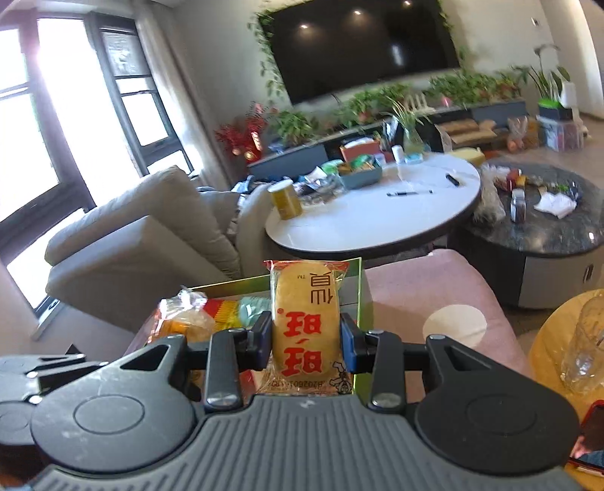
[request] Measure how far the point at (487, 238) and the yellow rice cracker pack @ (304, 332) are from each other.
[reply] The actual distance between the point at (487, 238) and the yellow rice cracker pack @ (304, 332) is close to 67.2 cm.
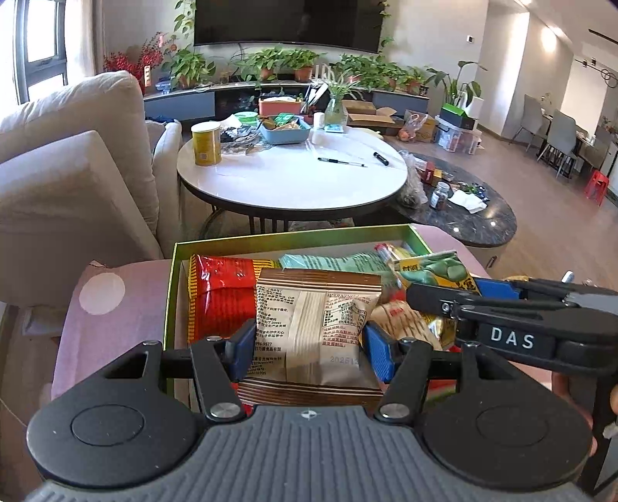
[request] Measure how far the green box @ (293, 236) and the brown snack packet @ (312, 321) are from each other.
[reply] The actual distance between the green box @ (293, 236) and the brown snack packet @ (312, 321) is close to 18.0 cm.
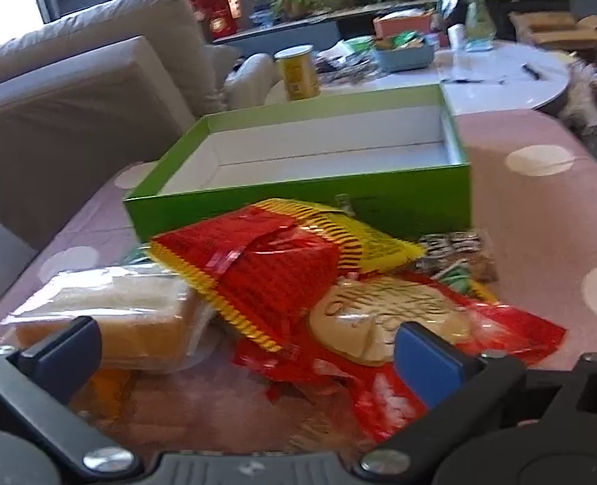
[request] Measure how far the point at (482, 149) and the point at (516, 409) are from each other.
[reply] The actual distance between the point at (482, 149) and the point at (516, 409) is close to 41.7 cm.
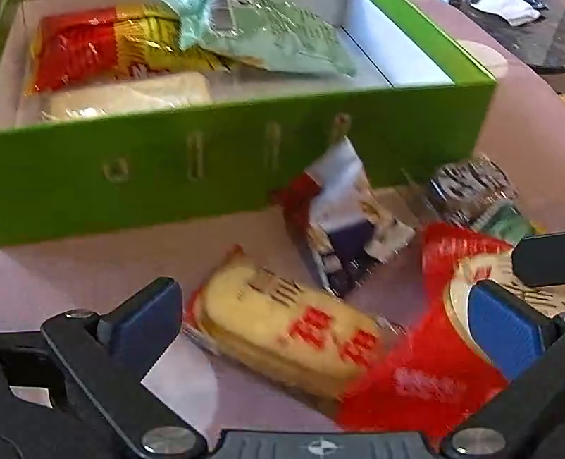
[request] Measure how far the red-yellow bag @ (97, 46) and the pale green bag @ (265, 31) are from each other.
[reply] The actual distance between the red-yellow bag @ (97, 46) and the pale green bag @ (265, 31) is close to 10.8 cm.
